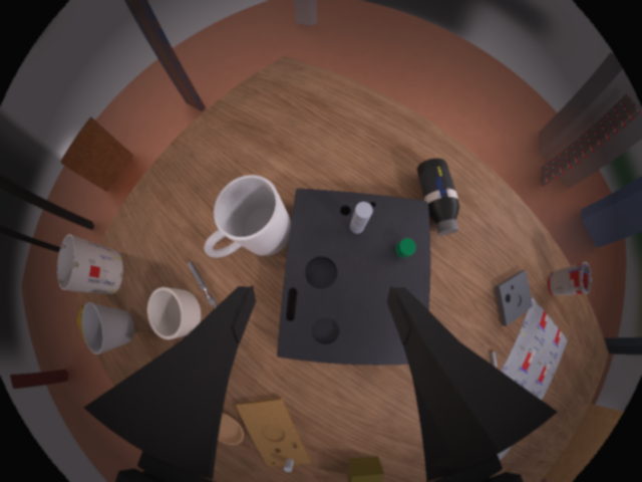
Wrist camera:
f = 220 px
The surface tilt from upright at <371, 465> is 0°.
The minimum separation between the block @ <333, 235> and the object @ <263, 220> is 0.5 cm.
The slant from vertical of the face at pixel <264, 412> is 90°.
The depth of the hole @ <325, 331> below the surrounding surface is 0.7 cm.
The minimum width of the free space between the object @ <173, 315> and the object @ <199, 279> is 1.8 cm.
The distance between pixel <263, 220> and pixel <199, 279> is 12.3 cm.
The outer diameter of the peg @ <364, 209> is 1.6 cm.
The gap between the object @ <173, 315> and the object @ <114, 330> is 8.4 cm.
